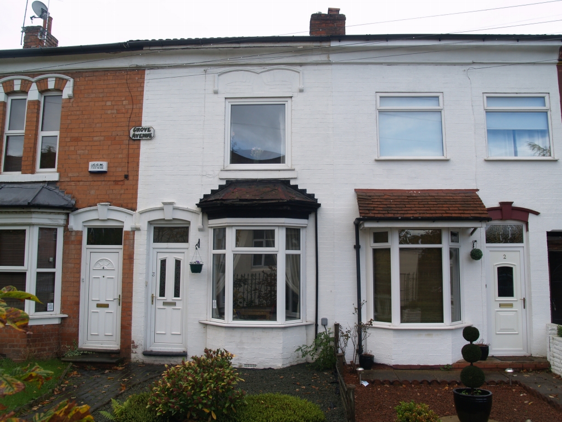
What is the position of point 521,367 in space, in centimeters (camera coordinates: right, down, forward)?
(440, 286, 759)

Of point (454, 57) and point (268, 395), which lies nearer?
point (268, 395)

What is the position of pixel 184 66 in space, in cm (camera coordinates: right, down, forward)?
(-208, -313, 897)

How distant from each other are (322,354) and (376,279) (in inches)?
70.8

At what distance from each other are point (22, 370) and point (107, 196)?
7135 millimetres

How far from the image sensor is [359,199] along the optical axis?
8.13 meters

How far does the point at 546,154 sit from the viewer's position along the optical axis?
8641 mm

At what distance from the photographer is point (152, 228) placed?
28.5 feet

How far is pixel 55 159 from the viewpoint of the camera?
913 centimetres

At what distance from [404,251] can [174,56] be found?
250 inches

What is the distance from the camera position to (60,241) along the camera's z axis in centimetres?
862

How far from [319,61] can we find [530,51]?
14.5 feet

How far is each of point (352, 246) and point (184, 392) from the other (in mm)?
4509

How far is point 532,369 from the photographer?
299 inches

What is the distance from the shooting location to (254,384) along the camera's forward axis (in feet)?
22.2

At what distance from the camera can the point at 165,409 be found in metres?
4.86

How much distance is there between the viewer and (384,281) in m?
8.12

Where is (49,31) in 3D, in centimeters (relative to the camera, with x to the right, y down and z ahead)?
(-575, -446, 1030)

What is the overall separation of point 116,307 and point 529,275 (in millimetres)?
8392

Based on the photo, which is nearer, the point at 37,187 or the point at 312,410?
the point at 312,410
